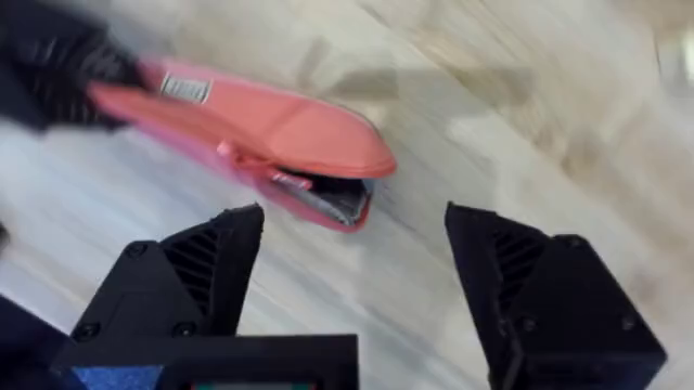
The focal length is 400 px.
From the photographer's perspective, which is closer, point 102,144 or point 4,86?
point 4,86

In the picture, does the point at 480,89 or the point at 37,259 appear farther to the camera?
the point at 37,259

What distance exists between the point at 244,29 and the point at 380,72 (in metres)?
0.124

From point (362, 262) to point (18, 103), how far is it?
0.970 ft

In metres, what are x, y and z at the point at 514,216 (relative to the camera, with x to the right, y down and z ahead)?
(0.158, 0.026, 0.386)

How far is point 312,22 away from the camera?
34.5cm

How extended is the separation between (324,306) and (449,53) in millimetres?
273

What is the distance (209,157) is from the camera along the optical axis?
284 mm

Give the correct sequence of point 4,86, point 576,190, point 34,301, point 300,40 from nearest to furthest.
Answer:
point 4,86 → point 300,40 → point 576,190 → point 34,301

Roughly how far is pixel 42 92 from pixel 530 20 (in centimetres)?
37.5

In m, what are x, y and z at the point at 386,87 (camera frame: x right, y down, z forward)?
(0.031, -0.092, 0.357)

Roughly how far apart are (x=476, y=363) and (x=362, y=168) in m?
0.275

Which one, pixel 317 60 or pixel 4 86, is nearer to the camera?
pixel 4 86

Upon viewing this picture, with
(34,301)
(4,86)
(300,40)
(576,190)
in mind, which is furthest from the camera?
(34,301)

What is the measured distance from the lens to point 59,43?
0.250 metres

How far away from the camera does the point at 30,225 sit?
1.284 ft

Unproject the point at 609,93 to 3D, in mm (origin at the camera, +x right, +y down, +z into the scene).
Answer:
(232, -86, 356)

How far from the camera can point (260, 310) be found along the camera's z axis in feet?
1.351

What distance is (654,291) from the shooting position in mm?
404

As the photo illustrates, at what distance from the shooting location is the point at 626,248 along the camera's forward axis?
393 mm

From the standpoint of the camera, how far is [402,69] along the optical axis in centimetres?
35.3

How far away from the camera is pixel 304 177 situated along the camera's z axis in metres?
0.289

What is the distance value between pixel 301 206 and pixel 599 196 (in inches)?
11.26
